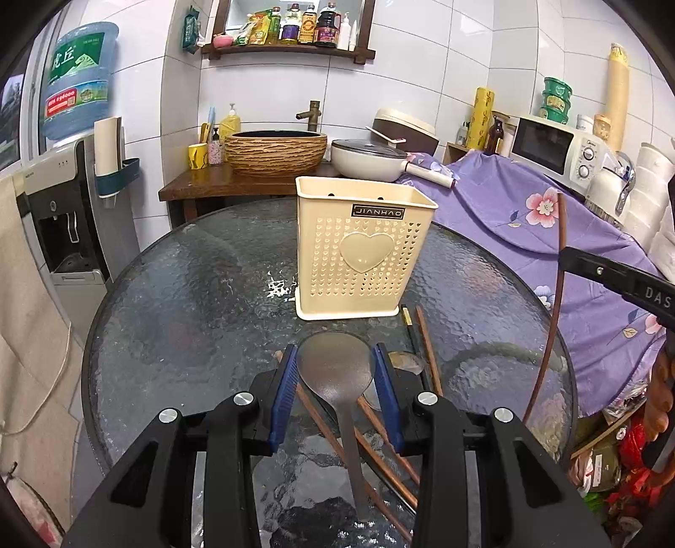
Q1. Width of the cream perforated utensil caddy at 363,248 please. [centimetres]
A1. about 13.1 cm

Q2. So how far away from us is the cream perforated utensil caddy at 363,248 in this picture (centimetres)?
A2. about 25.9 cm

